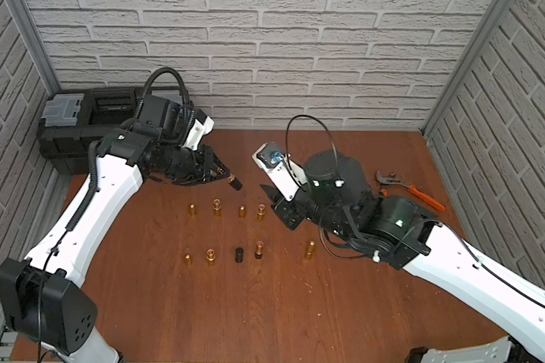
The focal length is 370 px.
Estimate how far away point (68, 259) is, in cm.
44.5
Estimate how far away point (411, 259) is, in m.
0.452
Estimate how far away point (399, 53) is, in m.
1.065
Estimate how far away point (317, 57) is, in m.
1.074
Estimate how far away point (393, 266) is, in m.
0.473
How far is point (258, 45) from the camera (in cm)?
104.4
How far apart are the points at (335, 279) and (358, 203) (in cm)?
50.2
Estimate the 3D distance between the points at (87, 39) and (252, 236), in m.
0.699
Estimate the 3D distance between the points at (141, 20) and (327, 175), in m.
0.740
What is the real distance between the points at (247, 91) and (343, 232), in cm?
73.6
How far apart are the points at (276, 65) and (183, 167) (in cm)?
56.4
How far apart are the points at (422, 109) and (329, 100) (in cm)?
31.5
